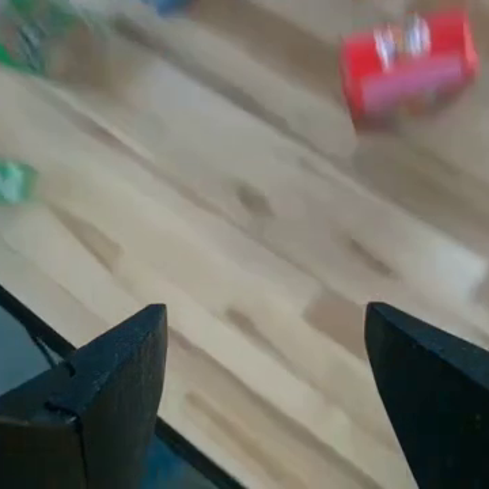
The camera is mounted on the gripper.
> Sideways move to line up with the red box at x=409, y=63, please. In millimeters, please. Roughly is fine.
right: 91
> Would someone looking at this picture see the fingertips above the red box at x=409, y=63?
no
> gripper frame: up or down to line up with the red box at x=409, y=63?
up
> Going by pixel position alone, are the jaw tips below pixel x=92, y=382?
no
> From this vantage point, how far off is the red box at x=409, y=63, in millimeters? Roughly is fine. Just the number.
250
